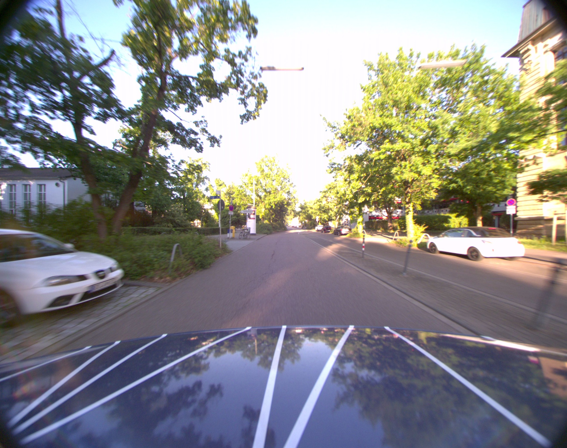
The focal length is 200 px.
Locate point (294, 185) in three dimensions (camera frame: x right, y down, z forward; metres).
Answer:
(2.25, -9.11, 44.26)

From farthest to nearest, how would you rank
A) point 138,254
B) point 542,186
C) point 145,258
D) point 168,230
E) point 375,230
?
1. point 375,230
2. point 168,230
3. point 542,186
4. point 138,254
5. point 145,258

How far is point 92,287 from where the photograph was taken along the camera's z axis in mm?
3613

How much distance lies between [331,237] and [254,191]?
18.5 m

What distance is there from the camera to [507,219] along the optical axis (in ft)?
94.7

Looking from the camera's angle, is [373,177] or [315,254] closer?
[315,254]

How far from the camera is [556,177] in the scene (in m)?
11.1

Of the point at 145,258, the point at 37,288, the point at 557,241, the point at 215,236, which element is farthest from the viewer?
the point at 215,236

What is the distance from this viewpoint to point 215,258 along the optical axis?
9.13m

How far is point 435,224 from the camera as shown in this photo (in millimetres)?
25457

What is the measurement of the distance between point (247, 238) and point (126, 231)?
1535 centimetres

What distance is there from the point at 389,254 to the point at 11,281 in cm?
1293

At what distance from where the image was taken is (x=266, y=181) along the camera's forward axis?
39.1m

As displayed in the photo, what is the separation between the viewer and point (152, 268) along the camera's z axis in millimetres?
5775

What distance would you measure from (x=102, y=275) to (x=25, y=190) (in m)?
33.5

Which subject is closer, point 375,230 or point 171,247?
point 171,247

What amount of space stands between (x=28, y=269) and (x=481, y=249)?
13.3 metres

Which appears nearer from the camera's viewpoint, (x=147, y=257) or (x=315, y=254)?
(x=147, y=257)

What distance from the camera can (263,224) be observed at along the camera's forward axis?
3780 centimetres

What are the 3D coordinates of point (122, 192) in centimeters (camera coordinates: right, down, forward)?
(-627, -130, 771)

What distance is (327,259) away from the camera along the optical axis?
371 inches

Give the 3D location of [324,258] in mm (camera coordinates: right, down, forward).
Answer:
(2002, 1573, 9886)

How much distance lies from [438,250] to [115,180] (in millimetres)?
29894
